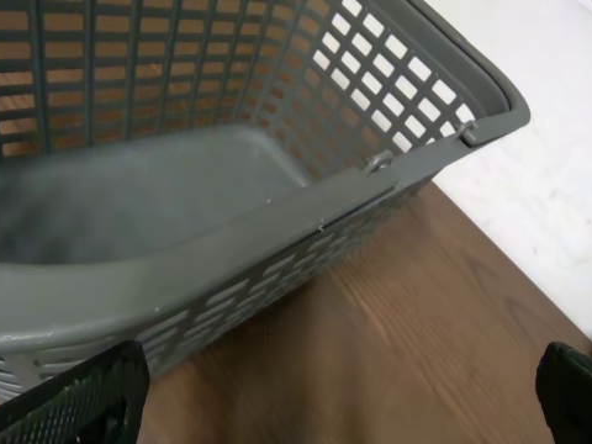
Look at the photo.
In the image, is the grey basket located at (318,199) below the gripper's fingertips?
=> No.
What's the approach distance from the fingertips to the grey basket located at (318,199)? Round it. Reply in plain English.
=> 7 cm along the approach axis.
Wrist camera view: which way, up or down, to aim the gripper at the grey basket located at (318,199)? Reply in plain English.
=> Camera frame says up.
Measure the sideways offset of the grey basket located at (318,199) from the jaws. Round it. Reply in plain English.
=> Looks like 1 cm to the left.
